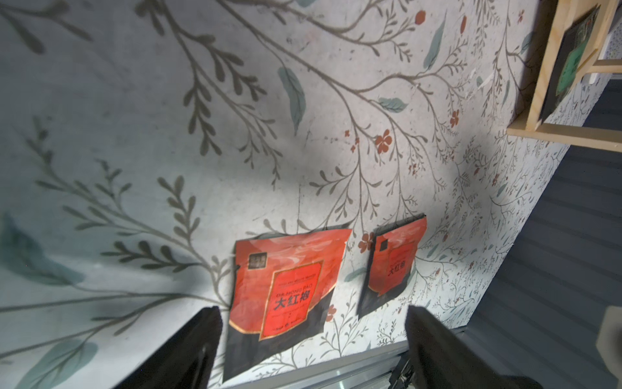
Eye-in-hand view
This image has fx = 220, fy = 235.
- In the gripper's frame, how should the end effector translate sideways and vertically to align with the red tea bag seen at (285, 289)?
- Go 1.5 cm left and 2.1 cm down.
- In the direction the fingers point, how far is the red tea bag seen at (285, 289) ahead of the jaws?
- 3.2 cm forward.
